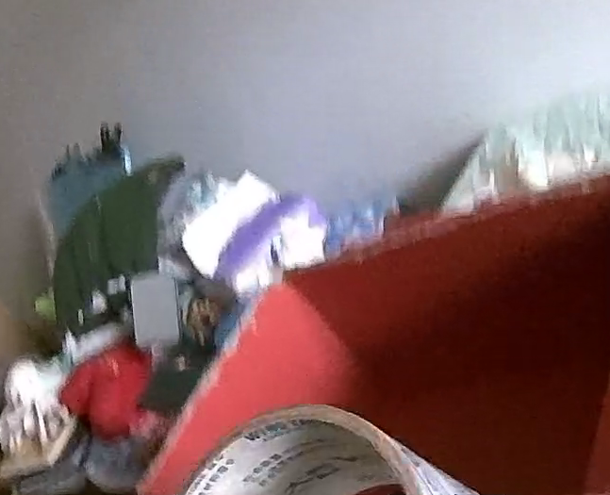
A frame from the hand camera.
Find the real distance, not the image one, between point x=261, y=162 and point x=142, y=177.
18.5 centimetres
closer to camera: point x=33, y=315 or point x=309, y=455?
point x=309, y=455
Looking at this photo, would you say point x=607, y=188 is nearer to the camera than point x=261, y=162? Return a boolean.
true
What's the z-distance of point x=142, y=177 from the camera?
93.2 centimetres
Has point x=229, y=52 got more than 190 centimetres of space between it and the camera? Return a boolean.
false
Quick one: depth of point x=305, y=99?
91.9 centimetres
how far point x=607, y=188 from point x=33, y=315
143.5 centimetres
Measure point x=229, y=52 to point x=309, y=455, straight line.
83.5 centimetres
